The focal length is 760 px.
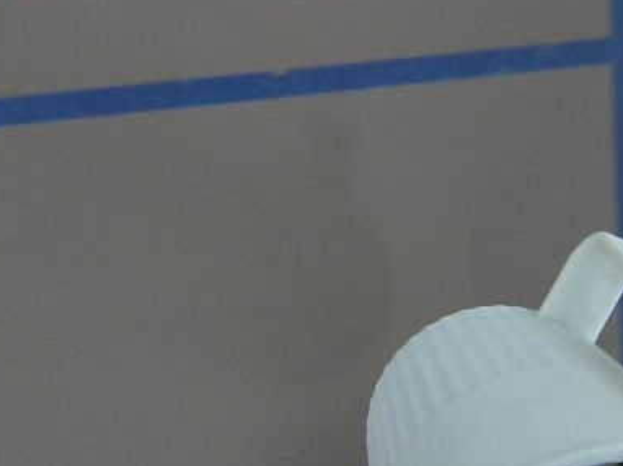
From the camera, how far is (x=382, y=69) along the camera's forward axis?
0.278 m

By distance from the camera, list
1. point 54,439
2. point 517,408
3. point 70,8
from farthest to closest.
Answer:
point 54,439, point 70,8, point 517,408

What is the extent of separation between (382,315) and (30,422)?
13.5cm

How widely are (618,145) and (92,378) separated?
8.62 inches

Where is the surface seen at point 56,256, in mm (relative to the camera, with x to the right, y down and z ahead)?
(-91, 8, 277)

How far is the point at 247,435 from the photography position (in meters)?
0.292

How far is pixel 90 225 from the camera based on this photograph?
276 millimetres

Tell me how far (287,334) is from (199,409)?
0.043m

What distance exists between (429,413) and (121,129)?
0.154 m

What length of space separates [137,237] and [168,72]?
0.060 metres

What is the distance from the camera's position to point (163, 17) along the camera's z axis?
268mm

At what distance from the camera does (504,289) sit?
11.63 inches

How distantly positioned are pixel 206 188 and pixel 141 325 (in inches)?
2.20

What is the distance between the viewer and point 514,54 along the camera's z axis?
28.2 cm

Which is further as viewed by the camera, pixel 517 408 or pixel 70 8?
pixel 70 8

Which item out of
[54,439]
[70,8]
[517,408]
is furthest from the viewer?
[54,439]

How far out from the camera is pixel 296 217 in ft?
0.928

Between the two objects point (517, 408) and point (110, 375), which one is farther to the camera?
point (110, 375)

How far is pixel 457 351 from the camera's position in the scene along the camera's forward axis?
204 millimetres

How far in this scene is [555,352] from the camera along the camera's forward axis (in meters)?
0.198

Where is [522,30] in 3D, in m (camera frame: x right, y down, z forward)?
(0.080, -0.077, 0.281)

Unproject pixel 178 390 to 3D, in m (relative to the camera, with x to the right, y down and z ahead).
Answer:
(-0.049, 0.058, 0.287)

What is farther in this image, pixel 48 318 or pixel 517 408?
pixel 48 318
